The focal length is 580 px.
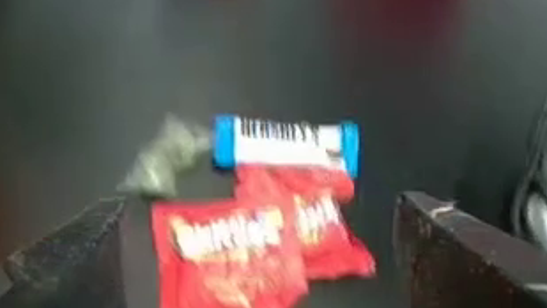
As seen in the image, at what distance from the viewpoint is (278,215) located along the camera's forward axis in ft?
1.09

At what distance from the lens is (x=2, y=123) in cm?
32.8

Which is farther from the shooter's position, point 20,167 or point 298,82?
point 298,82

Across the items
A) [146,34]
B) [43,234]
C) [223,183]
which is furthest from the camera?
[146,34]

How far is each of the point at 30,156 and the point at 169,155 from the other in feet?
0.27

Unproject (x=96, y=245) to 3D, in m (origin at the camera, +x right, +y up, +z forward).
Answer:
(-0.025, -0.013, 0.078)

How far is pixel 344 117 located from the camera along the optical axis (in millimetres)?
394

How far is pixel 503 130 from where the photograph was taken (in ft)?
1.39

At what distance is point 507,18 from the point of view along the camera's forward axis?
1.581 feet

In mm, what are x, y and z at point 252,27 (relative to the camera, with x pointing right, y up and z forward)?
(-16, 91, 411)

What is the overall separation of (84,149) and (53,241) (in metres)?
0.27

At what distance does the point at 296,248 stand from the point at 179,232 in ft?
0.22

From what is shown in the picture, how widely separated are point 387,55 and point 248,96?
11.5 cm

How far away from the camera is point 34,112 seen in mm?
336

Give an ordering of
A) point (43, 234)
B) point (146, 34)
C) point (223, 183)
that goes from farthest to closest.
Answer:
point (146, 34)
point (223, 183)
point (43, 234)

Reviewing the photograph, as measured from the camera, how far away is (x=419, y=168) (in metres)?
0.39

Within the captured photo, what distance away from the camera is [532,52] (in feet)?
1.54

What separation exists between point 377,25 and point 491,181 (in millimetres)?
139

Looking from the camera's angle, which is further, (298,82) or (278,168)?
(298,82)

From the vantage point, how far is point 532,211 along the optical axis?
13.96 inches

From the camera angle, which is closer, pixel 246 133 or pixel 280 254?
pixel 280 254

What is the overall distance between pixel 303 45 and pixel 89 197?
7.42 inches

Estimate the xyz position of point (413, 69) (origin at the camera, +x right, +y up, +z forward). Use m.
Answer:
(0.101, 0.062, 0.430)
